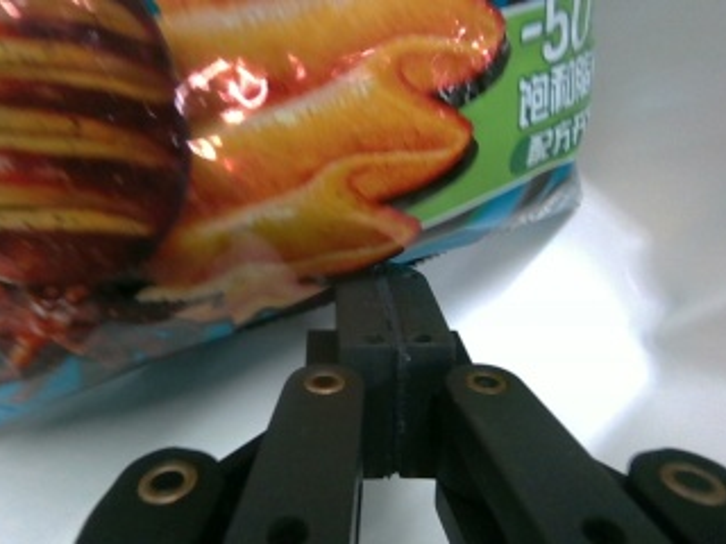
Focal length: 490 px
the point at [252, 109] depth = 10.1 cm
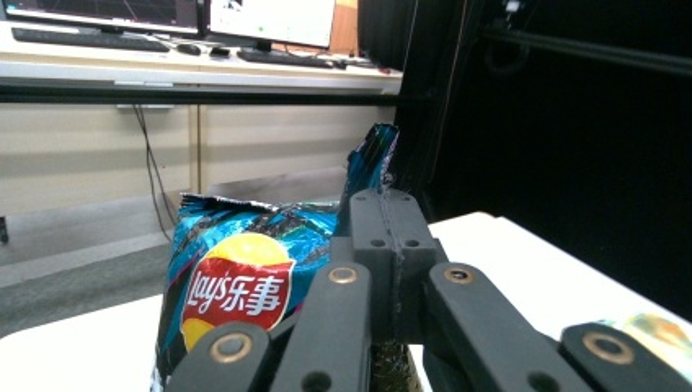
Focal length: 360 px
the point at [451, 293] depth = 6.7 cm
